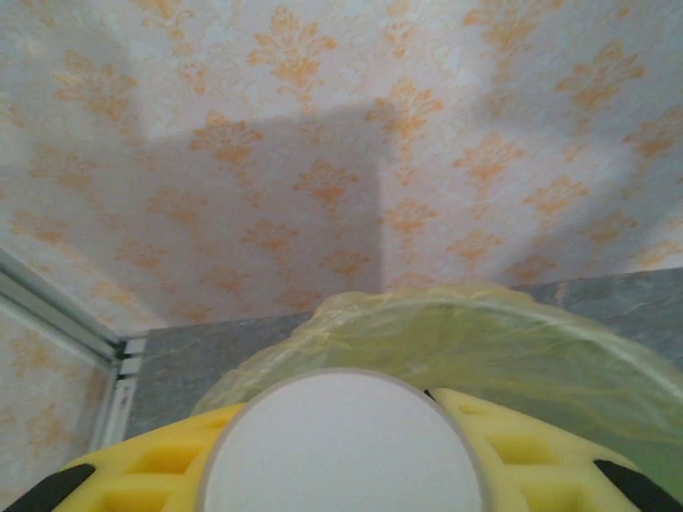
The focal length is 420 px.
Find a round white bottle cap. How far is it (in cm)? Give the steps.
Position in the image: (333, 440)
Edge pixels: (218, 441), (465, 441)
Size in the image = 465 - 218 = 247 px
Physical size ~ 3.7 cm
Depth = focal length * physical size / size in the image = 420 * 3.7 / 247 = 6.3 cm
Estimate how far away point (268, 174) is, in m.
0.365
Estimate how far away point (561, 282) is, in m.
0.522
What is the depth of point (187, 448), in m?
0.071
